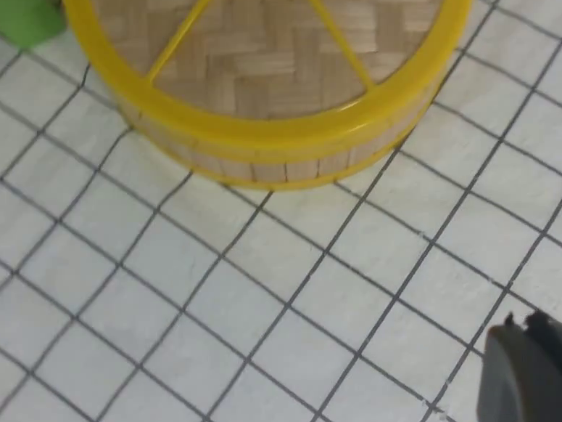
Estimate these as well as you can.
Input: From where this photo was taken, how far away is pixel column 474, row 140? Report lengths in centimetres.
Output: 40.8
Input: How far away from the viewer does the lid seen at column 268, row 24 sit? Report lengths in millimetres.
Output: 336
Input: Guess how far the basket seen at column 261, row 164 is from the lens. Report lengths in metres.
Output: 0.357
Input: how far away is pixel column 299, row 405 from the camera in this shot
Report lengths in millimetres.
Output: 366
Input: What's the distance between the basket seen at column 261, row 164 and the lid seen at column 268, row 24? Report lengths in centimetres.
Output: 7.3
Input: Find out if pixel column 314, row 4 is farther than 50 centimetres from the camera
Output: no
